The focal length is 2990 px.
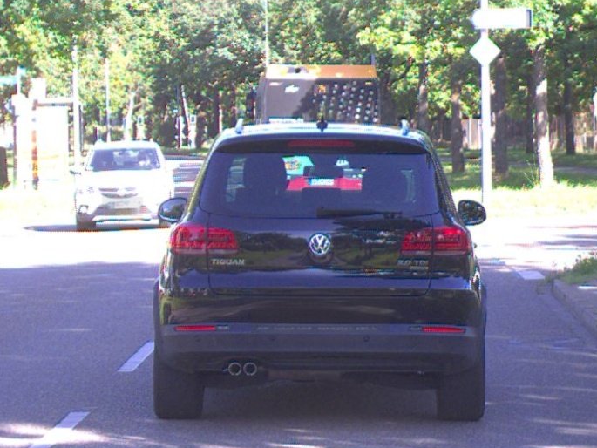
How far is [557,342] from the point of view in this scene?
23.1m

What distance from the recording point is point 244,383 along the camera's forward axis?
16.1m

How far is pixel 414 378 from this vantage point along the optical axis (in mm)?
15750

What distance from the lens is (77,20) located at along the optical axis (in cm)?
6790

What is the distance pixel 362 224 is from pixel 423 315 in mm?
567

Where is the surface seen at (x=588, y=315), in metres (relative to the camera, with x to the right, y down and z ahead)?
(2.57, 0.81, 26.43)

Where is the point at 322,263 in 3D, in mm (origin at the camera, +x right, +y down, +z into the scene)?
(123, 202, 15435)

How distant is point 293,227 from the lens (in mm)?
15414

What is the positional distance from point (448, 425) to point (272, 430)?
3.34 feet

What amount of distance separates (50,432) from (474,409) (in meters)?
2.27

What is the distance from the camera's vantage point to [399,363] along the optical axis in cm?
1553

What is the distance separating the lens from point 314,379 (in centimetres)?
1574

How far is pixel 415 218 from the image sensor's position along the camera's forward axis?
609 inches

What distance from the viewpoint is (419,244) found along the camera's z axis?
1545 cm

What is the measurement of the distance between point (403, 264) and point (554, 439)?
4.02 ft

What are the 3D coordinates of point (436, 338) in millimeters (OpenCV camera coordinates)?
(709, 588, 15407)
